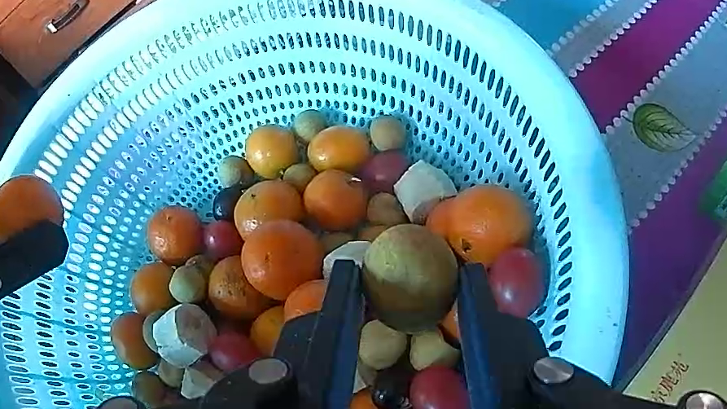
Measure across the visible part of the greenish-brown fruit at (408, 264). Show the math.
Actual span ≈ 2.7 cm
Edge pixels: (401, 224), (421, 334)
Span in the image = √((421 - 401)² + (334 - 224)²) = 112 px
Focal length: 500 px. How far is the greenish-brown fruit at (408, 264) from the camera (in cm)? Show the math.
Depth = focal length × actual span / span in the image = 500 × 2.7 / 112 = 12.1 cm
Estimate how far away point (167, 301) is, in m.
0.26
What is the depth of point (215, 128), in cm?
33.0
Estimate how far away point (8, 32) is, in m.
0.74
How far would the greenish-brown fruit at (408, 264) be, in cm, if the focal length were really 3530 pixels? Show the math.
Depth = focal length × actual span / span in the image = 3530 × 2.7 / 112 = 85.1 cm
